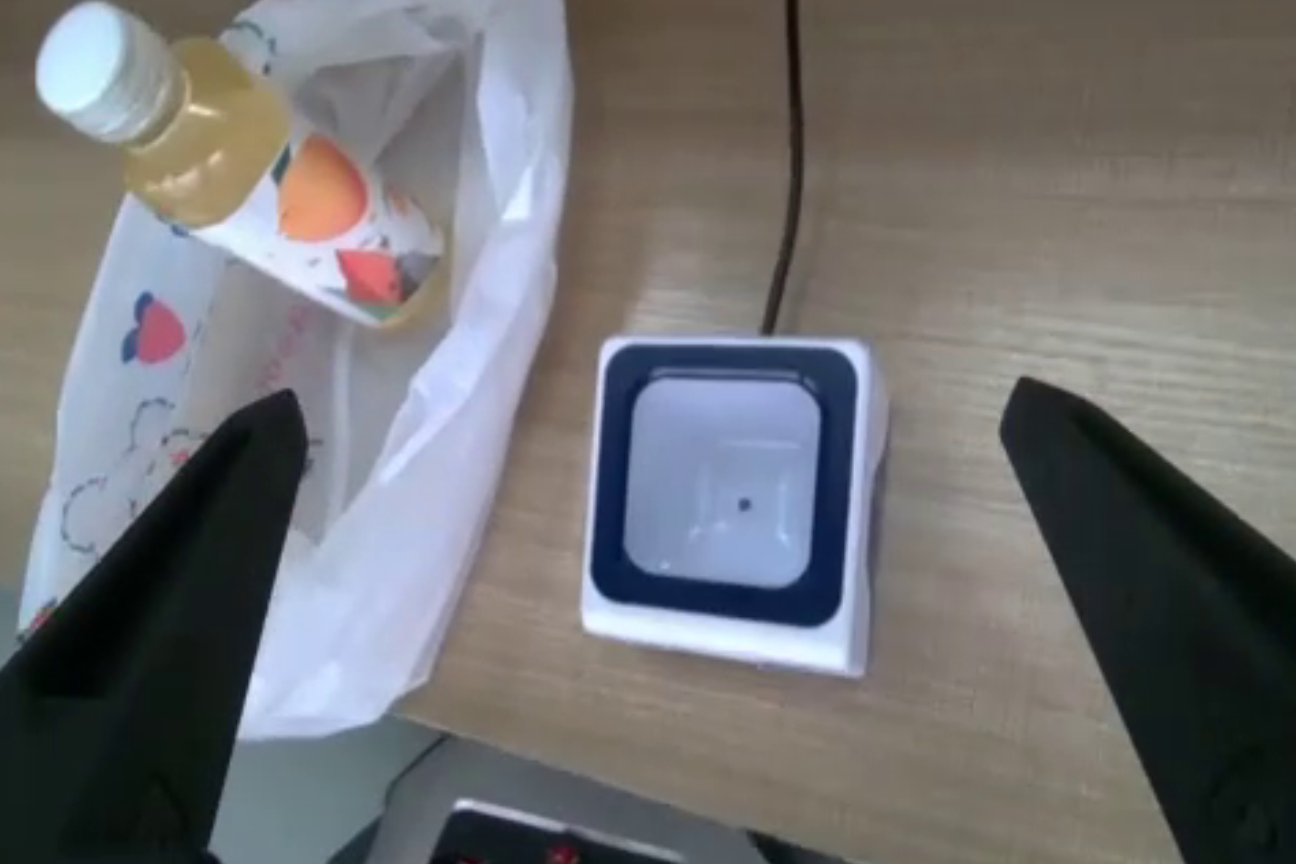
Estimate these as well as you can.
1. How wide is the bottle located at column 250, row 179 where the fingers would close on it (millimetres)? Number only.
57
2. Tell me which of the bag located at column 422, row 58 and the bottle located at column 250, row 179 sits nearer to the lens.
bottle
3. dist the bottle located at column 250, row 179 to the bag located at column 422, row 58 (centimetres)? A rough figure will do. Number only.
15
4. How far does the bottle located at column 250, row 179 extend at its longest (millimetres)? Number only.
175
